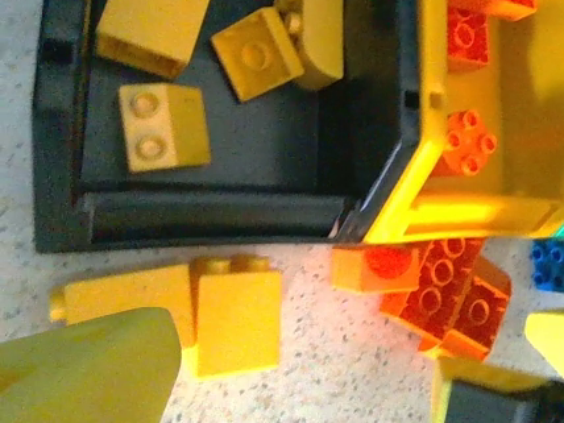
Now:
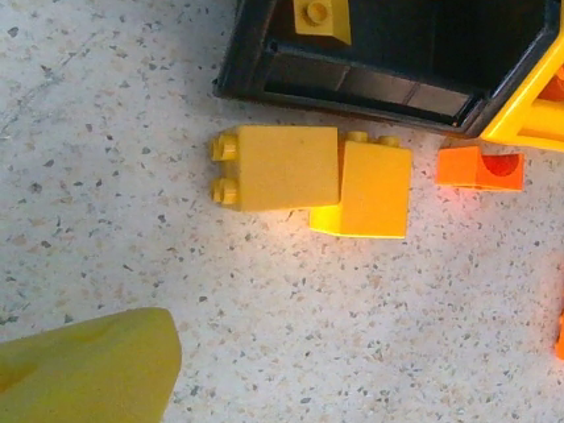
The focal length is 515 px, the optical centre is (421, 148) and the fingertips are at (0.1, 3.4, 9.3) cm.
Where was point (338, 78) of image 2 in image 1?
[180, 215]
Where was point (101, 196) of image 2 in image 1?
out of view
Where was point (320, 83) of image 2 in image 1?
[161, 223]
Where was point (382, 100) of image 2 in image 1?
[242, 226]
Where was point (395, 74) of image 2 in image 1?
[250, 199]
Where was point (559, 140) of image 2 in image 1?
[456, 229]
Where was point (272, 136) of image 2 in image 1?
[105, 289]
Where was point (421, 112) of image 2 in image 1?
[290, 230]
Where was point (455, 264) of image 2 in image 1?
[360, 366]
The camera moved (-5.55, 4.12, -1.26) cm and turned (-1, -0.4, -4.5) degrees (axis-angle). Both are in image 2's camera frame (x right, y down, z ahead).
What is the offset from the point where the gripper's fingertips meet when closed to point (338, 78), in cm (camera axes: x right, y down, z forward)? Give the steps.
In image 1: (180, 215)
Lens distortion: small
Without the rotation = (180, 215) rotated by (1, 0.4, 4.5) degrees = (181, 187)
Shift in x = 181 - 338 = -157 px
Pixels from centre = 181 - 421 = -240 px
Depth = (focal length * move right - pixels from centre * move ahead) / shift = (515 * (-5.55) - (-240) * (-1.26)) / (-157) = (-2858.25 - 302.4) / (-157) = -3160.65 / (-157) = 20.1 cm
Right of the camera = (x - centre x) * depth / focal length = (338 - 421) * 20.1 / 515 = -3.2 cm
Down from the camera = (y - centre y) * depth / focal length = (78 - 148) * 20.1 / 515 = -2.7 cm
From the fingertips = (right, down, depth) - fingertips = (-3.2, -2.7, 20.1) - (0.1, 3.4, 9.3) = (-3.3, -6.1, 10.8) cm
Between the fingers? no
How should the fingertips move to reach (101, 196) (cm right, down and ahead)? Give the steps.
In image 1: out of view, so can't triangulate
Depth by eye ≈ 18.4 cm
Right of the camera ≈ -11.6 cm
Down from the camera ≈ 1.8 cm
From the fingertips = (right, down, depth) - fingertips = (-11.6, 1.8, 18.4) - (0.1, 3.4, 9.3) = (-11.7, -1.6, 9.1) cm
Between the fingers? no
